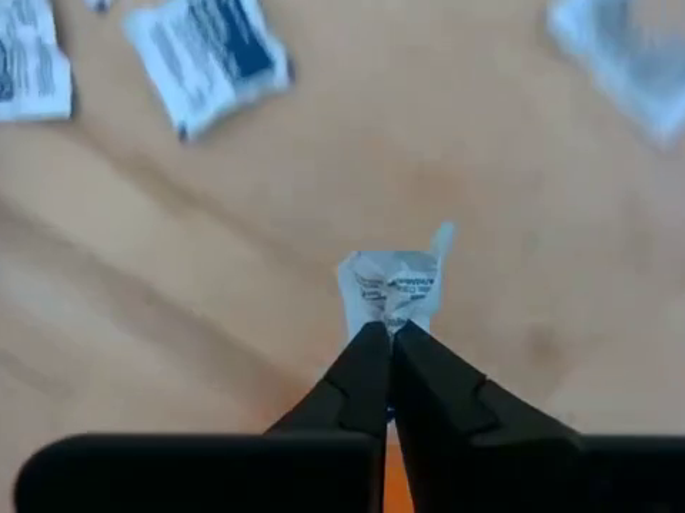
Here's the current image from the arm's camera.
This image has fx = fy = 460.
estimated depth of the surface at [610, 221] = 17.7 cm
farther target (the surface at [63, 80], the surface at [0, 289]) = the surface at [0, 289]
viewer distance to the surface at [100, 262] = 19.6 cm
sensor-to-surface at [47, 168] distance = 18.6 cm
